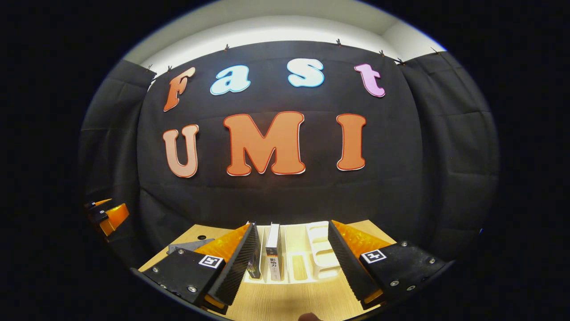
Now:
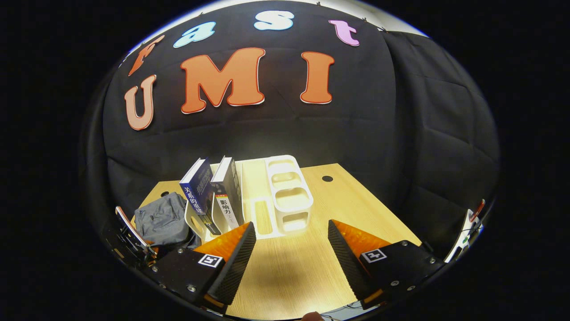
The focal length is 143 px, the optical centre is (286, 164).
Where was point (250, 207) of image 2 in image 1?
[287, 258]
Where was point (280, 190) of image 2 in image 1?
[320, 250]
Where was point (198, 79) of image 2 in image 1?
[243, 142]
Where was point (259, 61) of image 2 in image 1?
[299, 128]
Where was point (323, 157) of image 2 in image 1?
[356, 216]
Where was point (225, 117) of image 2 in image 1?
[269, 183]
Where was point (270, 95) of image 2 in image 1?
[310, 164]
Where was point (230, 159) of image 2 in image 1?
[277, 226]
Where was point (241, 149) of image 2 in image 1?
[284, 213]
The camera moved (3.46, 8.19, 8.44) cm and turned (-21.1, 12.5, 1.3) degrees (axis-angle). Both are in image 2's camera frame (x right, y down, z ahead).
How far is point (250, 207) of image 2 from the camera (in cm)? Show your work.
In image 1: (287, 258)
Lens distortion: too large to triangulate
Depth by eye ≈ 49.3 cm
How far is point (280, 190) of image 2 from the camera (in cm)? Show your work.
In image 1: (320, 250)
Lens distortion: too large to triangulate
Depth by eye ≈ 37.8 cm
